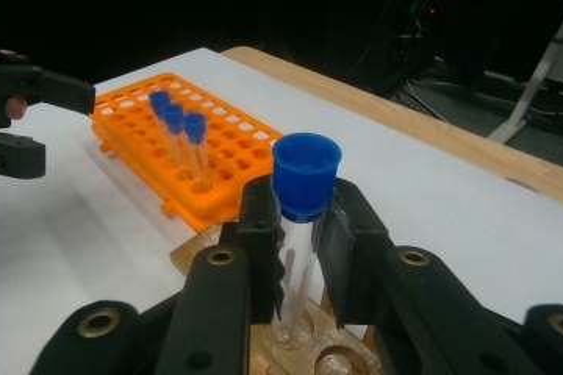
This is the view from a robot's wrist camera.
- Need to know how long the blue cap at pixel (307, 152) is before moving on. Give it in centimeters. A rough figure will do.
- 2 cm
- I want to know how far the blue cap at pixel (307, 152) is from the camera. Give it in centimeters. A rough figure will do.
- 7 cm
- Of the orange rack and the blue-capped test tube at pixel (172, 110), which one is farther from the camera?
- the orange rack
- Please estimate how far the blue-capped test tube at pixel (172, 110) lies from the orange rack at pixel (243, 136). Give it in centimeters. A rough figure will do.
- 10 cm
